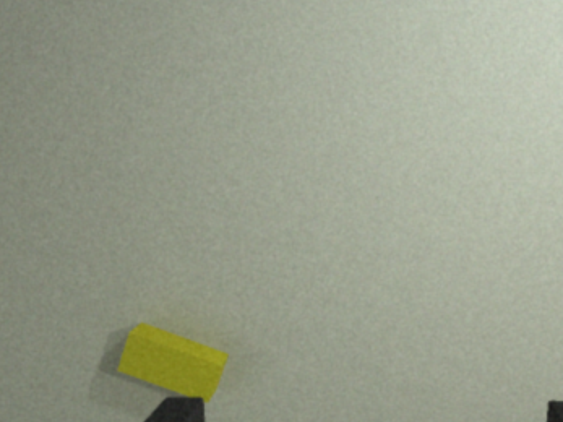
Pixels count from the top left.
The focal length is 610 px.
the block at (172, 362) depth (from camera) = 46.7 centimeters
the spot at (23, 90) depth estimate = 48.2 centimeters
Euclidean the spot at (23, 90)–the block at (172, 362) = 22.2 centimeters
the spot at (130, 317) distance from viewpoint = 49.3 centimeters
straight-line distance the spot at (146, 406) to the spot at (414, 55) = 33.9 centimeters
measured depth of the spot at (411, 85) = 43.3 centimeters
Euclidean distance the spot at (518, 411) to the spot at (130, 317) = 31.2 centimeters
